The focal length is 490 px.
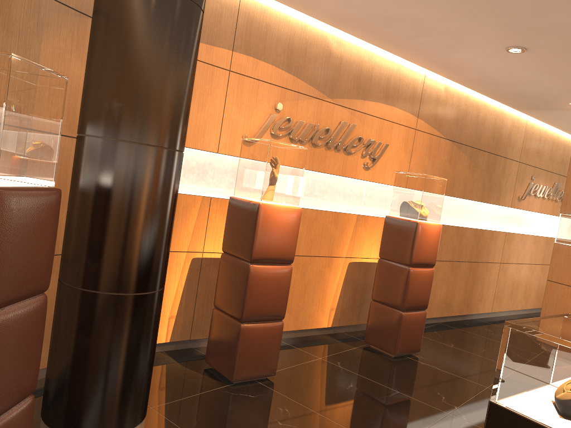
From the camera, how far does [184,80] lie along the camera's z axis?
9.25 feet

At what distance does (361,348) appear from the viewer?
5.50m

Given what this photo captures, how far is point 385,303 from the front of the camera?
545cm

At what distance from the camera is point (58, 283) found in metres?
2.85

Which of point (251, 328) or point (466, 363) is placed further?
point (466, 363)

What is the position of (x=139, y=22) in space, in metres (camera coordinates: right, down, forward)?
(-0.78, -1.01, 2.62)

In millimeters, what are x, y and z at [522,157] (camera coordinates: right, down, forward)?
(3849, -918, 8022)

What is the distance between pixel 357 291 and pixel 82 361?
3803 millimetres

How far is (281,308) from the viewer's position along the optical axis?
4.16 m

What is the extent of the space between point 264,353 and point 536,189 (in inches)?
250

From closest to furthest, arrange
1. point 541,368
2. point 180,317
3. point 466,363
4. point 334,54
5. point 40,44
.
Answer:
point 541,368 < point 40,44 < point 180,317 < point 334,54 < point 466,363

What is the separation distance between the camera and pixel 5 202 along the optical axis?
1868 millimetres

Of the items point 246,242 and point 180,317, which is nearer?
point 246,242

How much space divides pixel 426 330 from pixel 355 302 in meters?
1.39

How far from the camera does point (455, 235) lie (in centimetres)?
713

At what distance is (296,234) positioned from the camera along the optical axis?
4147mm

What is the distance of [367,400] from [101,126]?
300cm

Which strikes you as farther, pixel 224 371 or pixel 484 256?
pixel 484 256

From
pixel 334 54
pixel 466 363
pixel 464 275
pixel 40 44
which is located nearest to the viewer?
pixel 40 44

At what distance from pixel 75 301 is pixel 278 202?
1795 mm

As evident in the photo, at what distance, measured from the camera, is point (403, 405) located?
414 centimetres

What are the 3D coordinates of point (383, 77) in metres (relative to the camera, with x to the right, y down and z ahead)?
(1.14, -1.57, 5.71)

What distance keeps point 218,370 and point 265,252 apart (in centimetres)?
108
